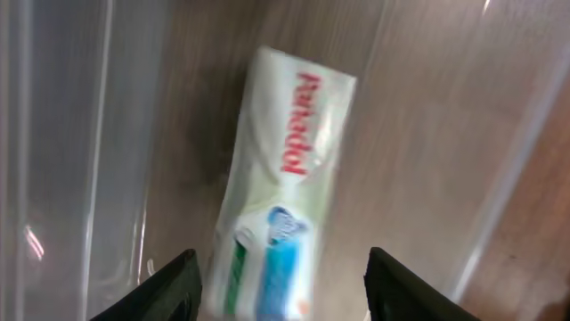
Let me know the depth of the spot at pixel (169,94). 0.157 m
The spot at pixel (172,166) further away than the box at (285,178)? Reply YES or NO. YES
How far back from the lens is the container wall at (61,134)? 0.153 m
